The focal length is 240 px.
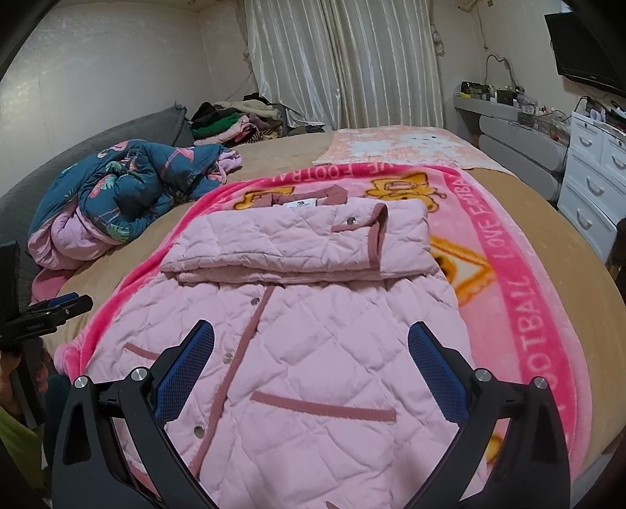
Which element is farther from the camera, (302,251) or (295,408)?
(302,251)

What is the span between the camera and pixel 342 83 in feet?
6.787

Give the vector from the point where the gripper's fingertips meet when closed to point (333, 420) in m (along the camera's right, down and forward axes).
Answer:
(0.019, 0.108, 0.047)

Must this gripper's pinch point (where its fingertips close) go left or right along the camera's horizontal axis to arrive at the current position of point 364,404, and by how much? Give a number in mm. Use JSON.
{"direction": "right", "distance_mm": 48}

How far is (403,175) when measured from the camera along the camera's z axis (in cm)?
62.9

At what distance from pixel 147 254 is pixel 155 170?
16.27 inches

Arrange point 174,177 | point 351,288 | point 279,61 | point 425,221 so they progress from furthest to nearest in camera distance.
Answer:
point 279,61, point 174,177, point 425,221, point 351,288

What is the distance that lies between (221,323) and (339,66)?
2.713 metres

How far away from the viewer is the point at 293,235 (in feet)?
1.203

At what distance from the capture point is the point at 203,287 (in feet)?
1.237

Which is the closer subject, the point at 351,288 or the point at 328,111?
the point at 351,288

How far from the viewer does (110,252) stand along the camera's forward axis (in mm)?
722

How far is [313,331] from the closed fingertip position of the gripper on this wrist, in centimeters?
14.7

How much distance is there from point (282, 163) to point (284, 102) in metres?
1.862

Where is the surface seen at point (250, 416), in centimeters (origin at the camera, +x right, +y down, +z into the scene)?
(-5.7, 15.1, 18.6)

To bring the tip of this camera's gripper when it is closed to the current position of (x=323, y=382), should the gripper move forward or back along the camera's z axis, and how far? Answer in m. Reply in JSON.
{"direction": "forward", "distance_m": 0.082}

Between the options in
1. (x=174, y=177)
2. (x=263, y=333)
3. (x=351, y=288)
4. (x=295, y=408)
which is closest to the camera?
(x=295, y=408)

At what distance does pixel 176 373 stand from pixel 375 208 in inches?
13.66

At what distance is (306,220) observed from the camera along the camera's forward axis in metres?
0.395

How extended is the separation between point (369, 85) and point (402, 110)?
0.449m

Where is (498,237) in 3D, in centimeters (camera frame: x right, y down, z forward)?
(36.5, -3.9, 36.1)

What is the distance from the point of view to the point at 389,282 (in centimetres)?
31.1

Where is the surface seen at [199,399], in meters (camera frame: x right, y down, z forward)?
(-0.120, 0.154, 0.206)

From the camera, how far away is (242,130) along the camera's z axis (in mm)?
1870

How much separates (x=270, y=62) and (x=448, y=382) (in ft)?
9.883

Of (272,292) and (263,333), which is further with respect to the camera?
(272,292)

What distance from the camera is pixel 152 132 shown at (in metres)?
1.443
